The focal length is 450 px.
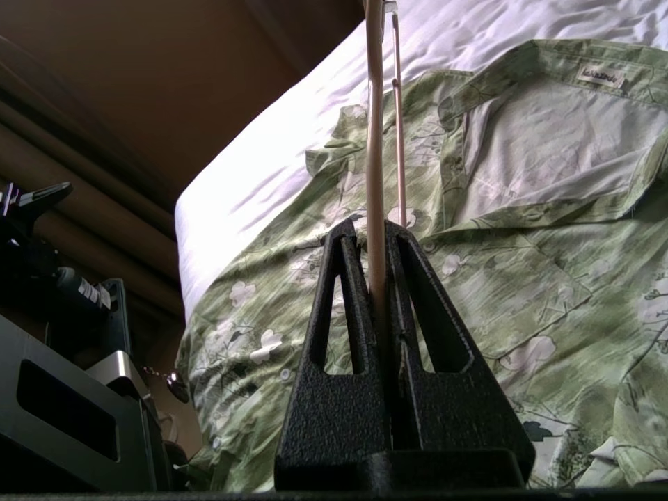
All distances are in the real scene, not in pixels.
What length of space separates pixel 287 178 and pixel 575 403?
522 millimetres

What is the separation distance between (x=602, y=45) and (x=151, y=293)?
1.566 meters

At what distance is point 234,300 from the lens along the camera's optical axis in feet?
2.059

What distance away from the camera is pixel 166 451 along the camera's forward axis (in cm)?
61.4

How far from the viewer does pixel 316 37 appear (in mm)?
1580

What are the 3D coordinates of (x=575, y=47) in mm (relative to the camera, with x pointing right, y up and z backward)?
(254, 213, -466)

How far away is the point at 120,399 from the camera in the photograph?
1.891ft

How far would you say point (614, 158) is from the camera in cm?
41.2

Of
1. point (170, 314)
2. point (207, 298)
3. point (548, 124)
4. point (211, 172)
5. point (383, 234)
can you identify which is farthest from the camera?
point (170, 314)

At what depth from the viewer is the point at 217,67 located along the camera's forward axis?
1.627m

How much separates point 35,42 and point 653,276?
5.859ft

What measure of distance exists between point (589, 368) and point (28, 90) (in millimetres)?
1548

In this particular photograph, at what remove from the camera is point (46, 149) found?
1.366 meters

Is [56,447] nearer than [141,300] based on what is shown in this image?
Yes

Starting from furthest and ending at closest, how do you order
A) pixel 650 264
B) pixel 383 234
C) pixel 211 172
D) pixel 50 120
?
1. pixel 50 120
2. pixel 211 172
3. pixel 650 264
4. pixel 383 234

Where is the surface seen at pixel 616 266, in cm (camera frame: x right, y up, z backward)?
(22.8, -1.3, -35.7)

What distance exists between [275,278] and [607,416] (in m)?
0.402

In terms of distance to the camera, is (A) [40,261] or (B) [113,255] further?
(B) [113,255]

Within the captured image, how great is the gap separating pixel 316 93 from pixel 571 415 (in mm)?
671

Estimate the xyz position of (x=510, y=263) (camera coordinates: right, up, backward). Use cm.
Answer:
(16.3, -1.2, -41.3)

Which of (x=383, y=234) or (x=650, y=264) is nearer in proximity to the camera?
(x=383, y=234)

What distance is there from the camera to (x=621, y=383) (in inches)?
12.03

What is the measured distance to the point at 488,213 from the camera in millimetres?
453
